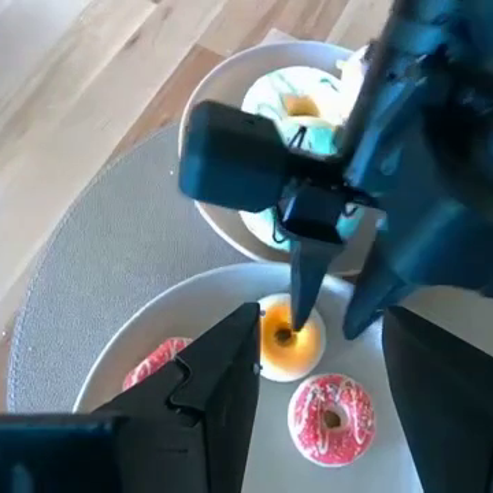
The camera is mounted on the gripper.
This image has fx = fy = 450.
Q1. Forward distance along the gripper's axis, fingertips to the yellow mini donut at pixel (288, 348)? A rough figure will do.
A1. Approx. 12cm.

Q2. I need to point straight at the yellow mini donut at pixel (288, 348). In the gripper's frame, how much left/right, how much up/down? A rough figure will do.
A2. 1cm to the left and 8cm down.

